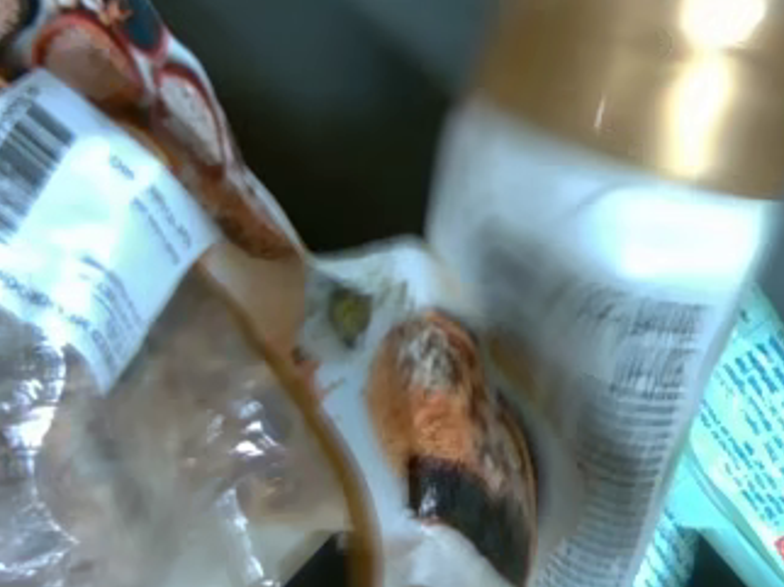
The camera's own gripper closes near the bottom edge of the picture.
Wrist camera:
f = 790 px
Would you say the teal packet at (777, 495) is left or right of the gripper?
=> Right
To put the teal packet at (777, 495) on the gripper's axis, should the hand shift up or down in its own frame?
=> Down
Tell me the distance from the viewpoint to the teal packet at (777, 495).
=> 15.3 cm
